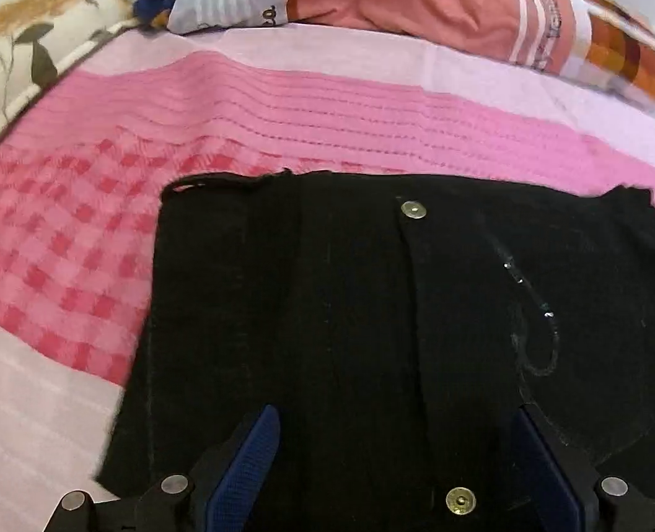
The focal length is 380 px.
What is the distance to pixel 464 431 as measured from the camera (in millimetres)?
106

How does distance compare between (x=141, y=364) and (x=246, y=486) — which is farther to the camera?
(x=141, y=364)

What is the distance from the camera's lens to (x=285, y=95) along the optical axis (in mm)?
275

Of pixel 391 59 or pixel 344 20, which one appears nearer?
pixel 391 59

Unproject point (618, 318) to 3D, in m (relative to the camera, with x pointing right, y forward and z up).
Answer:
(0.132, 0.136, -0.021)

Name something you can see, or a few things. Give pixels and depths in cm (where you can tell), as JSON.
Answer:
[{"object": "bed", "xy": [50, 357]}, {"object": "pants", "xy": [328, 320], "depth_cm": 12.6}]

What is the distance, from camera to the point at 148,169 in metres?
0.22

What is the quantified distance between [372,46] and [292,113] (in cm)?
16.8

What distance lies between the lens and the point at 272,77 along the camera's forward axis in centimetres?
29.6

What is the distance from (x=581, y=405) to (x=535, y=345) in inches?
1.24

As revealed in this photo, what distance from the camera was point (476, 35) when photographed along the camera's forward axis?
0.36 metres

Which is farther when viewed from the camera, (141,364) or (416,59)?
(416,59)

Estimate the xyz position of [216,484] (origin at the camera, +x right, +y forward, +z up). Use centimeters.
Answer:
(-2.6, 7.1, -4.6)

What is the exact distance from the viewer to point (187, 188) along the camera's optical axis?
5.81 inches

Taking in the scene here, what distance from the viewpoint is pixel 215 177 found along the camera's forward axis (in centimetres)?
15.1

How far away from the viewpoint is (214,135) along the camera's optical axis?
0.758 feet

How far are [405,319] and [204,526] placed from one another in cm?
9.2
